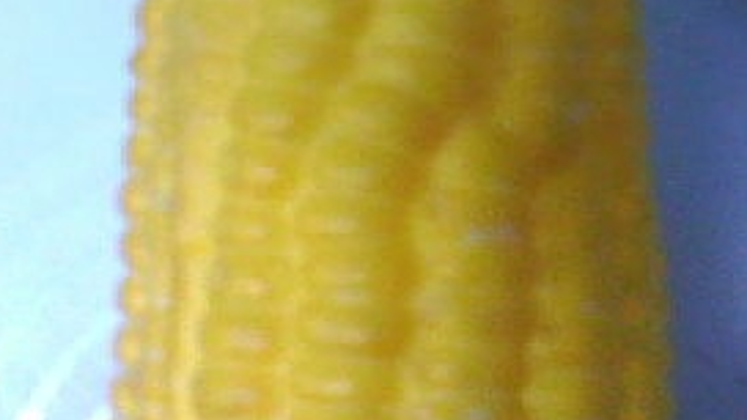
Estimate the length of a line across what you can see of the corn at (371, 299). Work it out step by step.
Actual span: about 4.3 cm
Opposite edges: (124, 304), (662, 295)
Span in pixels = sqrt((662 - 124)^2 + (304 - 295)^2) = 538 px
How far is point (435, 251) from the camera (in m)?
0.099
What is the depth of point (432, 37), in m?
0.101
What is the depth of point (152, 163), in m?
0.109
